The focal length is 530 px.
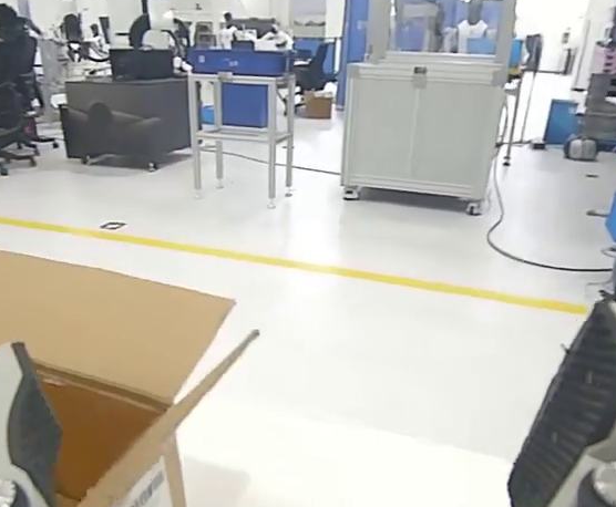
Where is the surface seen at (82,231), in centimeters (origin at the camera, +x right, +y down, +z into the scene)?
(-139.6, -12.9, 325.9)

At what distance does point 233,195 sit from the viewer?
4049 mm

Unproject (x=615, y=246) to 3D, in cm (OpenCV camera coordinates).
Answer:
(184.0, -5.1, 316.4)

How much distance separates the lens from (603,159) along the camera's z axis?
17.472 feet

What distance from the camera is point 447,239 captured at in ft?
10.695

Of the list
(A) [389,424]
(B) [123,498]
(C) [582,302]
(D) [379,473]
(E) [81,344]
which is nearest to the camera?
(B) [123,498]

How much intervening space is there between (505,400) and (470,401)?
12.4cm

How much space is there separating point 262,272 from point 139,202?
1.534 metres

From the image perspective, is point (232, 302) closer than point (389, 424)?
Yes

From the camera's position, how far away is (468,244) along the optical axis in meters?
3.191

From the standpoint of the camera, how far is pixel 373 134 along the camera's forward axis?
13.057 feet

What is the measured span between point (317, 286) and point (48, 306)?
2.139 meters

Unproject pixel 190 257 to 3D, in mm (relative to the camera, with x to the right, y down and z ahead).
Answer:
(-673, 25, 2950)

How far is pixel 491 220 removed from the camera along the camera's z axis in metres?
3.592

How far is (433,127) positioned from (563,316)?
1875 millimetres

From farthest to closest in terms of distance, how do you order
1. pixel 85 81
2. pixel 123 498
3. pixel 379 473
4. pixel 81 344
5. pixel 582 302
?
pixel 85 81 → pixel 582 302 → pixel 379 473 → pixel 81 344 → pixel 123 498

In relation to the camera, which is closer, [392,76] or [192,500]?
[192,500]

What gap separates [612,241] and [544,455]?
143.17 inches

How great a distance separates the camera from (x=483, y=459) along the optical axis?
1.845 feet

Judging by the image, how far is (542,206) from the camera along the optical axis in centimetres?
393.5

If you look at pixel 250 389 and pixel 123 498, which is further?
pixel 250 389

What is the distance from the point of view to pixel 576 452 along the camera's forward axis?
0.262ft

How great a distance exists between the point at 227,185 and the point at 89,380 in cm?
399.1
